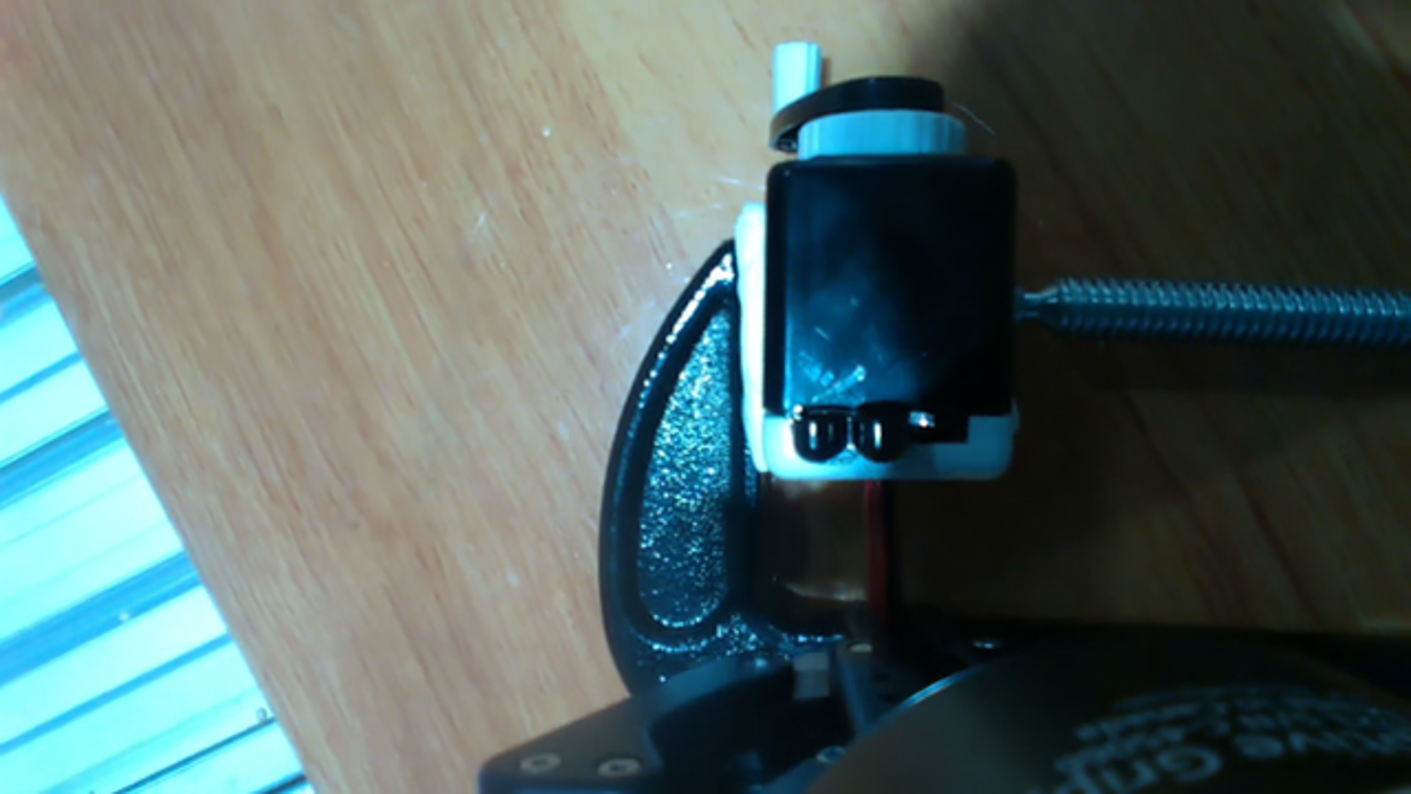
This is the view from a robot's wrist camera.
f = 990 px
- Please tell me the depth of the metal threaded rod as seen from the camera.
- 23.4 cm
